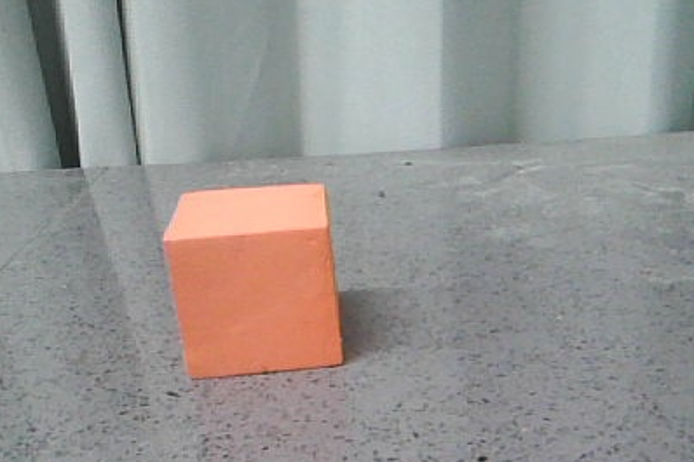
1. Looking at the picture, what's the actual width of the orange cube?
About 6.0 cm.
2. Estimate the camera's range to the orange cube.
Approximately 31.9 cm.
